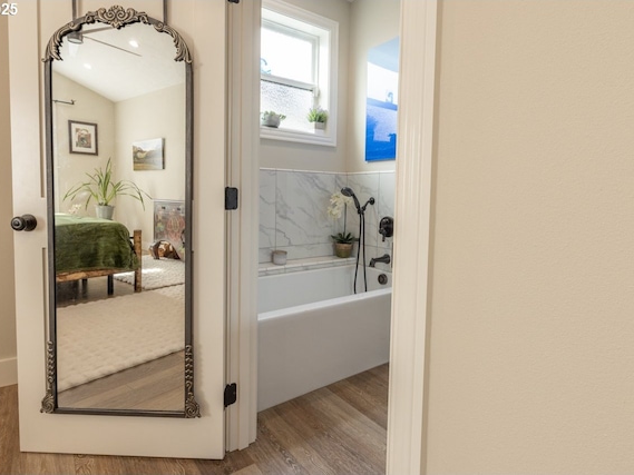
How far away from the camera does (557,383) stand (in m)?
0.61

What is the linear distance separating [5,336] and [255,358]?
1.48 m

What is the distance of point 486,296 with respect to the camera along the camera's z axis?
70cm

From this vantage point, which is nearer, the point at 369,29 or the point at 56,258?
the point at 56,258

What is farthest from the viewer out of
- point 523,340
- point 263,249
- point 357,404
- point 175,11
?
point 263,249

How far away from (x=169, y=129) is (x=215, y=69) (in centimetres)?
28

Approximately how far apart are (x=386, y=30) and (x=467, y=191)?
280 centimetres

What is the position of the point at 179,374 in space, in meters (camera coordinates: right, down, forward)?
(-0.53, 0.53, 1.54)

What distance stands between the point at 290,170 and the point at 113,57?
1743 millimetres

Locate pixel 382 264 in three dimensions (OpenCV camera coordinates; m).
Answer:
(0.52, 0.21, 3.13)

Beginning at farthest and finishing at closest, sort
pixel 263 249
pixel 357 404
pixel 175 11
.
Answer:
pixel 263 249 > pixel 357 404 > pixel 175 11

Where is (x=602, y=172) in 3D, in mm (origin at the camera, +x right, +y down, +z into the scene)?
(399, -90, 551)

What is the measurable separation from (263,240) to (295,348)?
121 cm

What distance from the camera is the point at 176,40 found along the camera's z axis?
1.41 metres

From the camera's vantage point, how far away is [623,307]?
54 centimetres

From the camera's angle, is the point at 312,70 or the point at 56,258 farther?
the point at 312,70

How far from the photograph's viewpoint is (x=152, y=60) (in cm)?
147

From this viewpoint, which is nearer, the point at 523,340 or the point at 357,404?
the point at 523,340

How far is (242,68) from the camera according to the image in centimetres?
151

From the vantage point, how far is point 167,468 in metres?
1.51

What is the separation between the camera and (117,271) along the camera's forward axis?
63.1 inches

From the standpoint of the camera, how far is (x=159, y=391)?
1.55 meters

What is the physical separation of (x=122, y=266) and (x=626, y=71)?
164 centimetres
